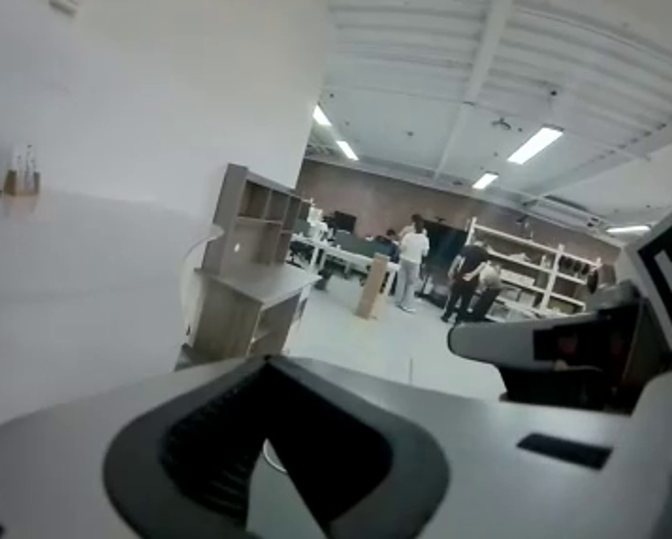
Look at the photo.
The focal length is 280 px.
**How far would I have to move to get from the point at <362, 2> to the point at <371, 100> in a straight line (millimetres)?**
1717 millimetres.

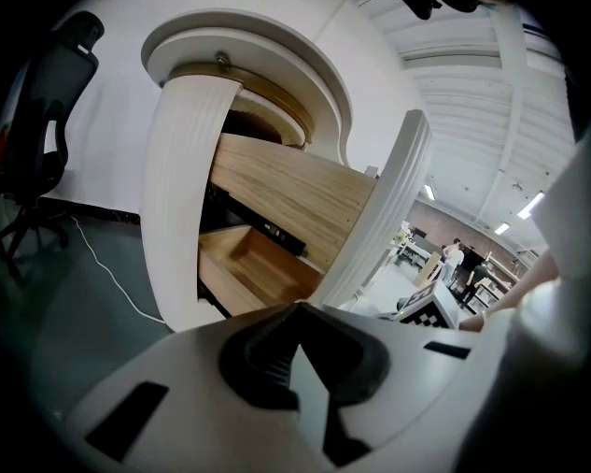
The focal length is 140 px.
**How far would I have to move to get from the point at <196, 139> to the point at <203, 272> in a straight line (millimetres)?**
243 millimetres.

